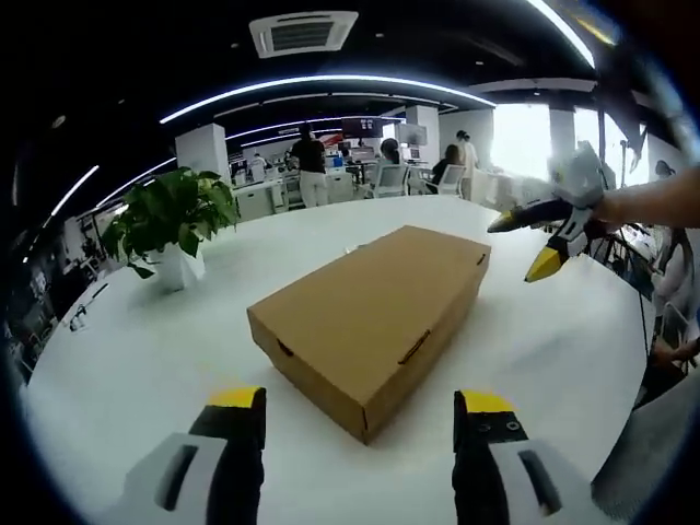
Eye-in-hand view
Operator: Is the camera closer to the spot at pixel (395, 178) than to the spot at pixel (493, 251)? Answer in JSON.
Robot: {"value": false}
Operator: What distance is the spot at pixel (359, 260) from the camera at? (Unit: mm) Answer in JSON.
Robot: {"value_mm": 283}
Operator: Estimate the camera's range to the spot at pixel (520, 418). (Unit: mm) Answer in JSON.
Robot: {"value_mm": 168}
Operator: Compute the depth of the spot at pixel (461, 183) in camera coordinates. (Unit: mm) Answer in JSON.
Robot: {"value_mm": 3082}
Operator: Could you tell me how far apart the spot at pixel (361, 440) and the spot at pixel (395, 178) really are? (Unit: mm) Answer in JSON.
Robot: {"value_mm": 2676}
